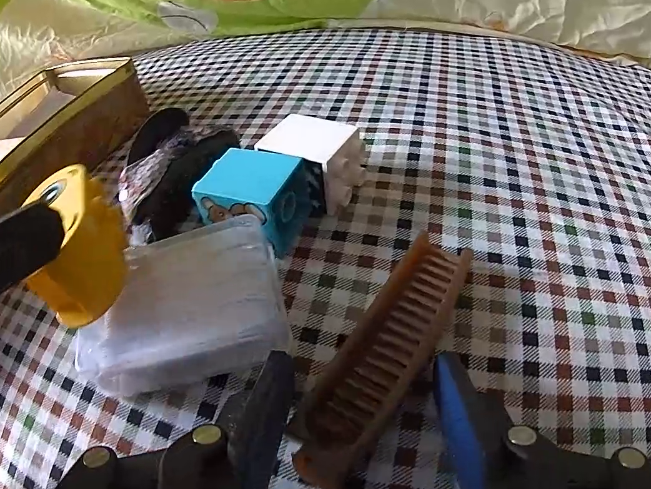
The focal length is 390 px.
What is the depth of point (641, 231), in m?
0.166
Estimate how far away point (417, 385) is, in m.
0.124
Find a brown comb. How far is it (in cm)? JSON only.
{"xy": [388, 344], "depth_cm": 12.0}
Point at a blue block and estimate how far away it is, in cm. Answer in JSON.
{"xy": [251, 188], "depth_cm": 14.2}
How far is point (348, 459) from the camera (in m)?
0.099
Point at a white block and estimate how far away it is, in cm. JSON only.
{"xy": [313, 144], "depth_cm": 16.0}
